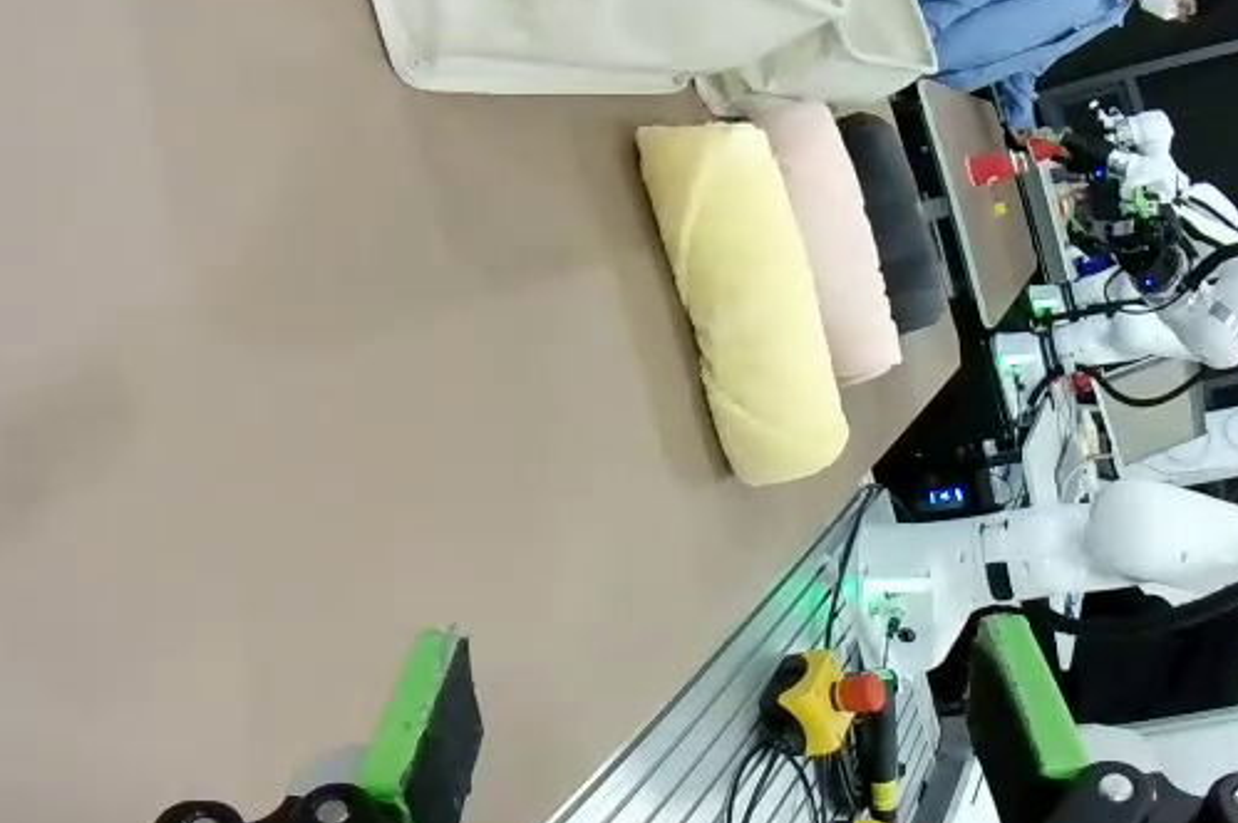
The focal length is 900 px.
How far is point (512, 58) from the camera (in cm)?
38.2
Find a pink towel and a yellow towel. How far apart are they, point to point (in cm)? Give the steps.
Pink towel: pixel (807, 147), depth ≈ 64.2 cm
Yellow towel: pixel (715, 184), depth ≈ 49.7 cm
Offset in the image plane ≈ 9.4 cm
Depth offset = 64.2 - 49.7 = 14.5 cm
Straight-line distance = √(offset in the image plane² + depth offset²) = √(9.4² + 14.5²) = 17.3 cm
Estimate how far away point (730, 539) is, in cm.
54.2
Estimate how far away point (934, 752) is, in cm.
120.1
